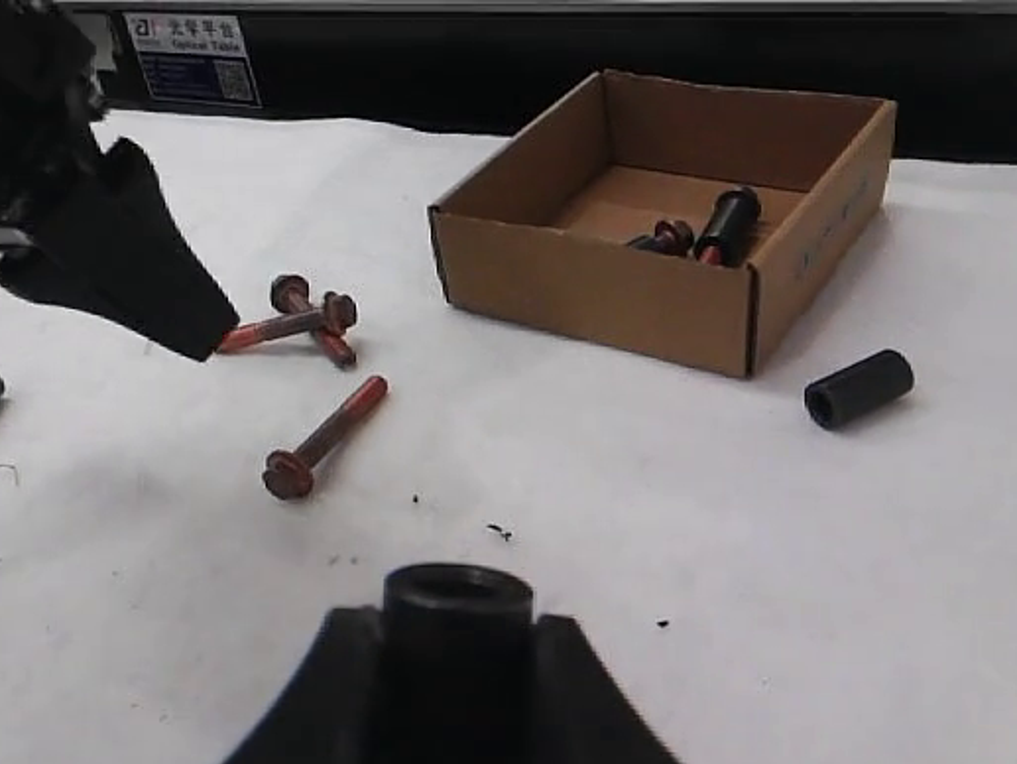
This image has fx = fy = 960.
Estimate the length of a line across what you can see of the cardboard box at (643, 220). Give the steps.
Physical size ≈ 17.9 cm
Edge pixels: (442, 200), (851, 242)
Size in the image = √((851 − 442)² + (242 − 200)²) = 411 px
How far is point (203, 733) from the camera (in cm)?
28.8
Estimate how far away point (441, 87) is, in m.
0.65
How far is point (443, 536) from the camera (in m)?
0.33
